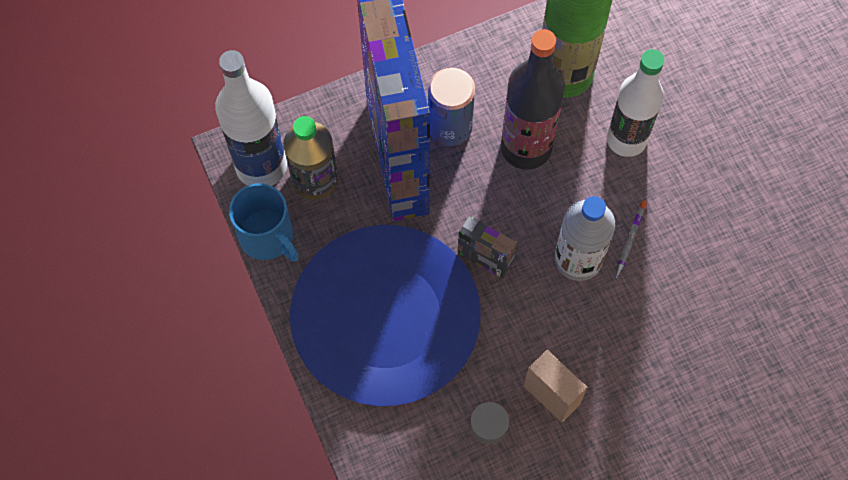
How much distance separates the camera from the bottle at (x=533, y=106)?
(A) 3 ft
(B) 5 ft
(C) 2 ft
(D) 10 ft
B
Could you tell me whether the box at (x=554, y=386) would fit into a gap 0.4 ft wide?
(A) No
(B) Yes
B
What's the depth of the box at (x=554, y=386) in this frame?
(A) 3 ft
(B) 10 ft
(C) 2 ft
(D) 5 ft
D
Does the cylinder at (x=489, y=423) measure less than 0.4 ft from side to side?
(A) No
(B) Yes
B
